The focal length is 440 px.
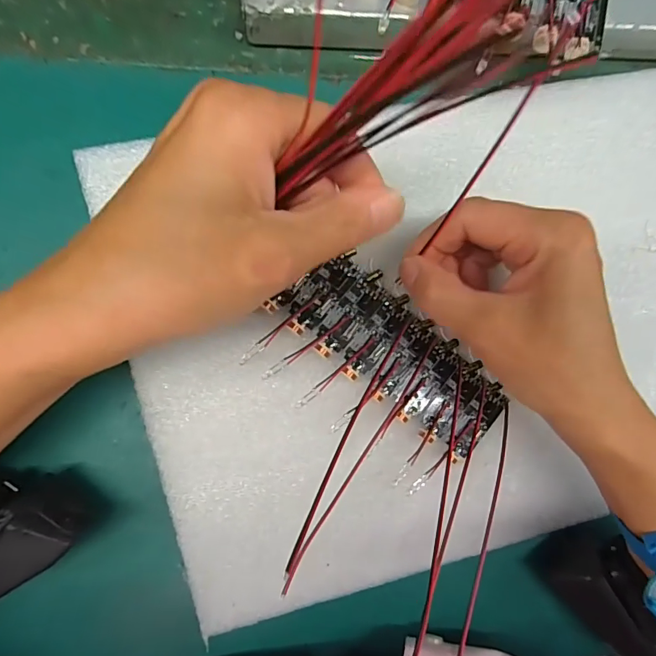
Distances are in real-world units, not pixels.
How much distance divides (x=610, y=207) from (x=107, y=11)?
0.810 feet

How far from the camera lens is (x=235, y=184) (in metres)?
0.127

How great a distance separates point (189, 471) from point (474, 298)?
0.467ft

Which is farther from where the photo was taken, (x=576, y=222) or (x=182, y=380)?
(x=182, y=380)

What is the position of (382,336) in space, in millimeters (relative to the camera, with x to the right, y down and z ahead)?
(26, 5, 204)

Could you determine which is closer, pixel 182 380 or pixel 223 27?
pixel 182 380

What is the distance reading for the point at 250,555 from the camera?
0.198 metres

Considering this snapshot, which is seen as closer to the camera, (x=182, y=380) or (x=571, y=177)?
(x=182, y=380)

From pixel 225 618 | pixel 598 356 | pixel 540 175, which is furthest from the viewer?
pixel 540 175

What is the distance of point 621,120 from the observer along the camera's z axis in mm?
222

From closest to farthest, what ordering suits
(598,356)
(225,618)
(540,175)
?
(598,356)
(225,618)
(540,175)

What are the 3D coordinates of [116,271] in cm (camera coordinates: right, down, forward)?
(-5.5, -1.4, 12.6)

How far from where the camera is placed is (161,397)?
19.7 cm

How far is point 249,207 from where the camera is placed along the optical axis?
0.131 m

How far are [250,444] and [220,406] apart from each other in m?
0.022

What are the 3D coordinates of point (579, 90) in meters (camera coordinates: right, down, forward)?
(0.122, -0.113, 0.219)

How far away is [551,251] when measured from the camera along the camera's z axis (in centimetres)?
14.7

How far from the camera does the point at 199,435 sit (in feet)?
0.652

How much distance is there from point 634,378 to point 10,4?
334 mm

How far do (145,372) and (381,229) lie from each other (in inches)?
4.63

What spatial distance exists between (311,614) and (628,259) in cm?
24.4

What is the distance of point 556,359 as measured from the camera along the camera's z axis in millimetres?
146
